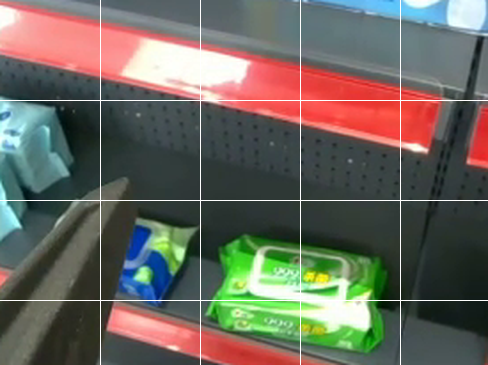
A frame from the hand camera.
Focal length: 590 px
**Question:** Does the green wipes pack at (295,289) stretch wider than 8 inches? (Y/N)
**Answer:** N.

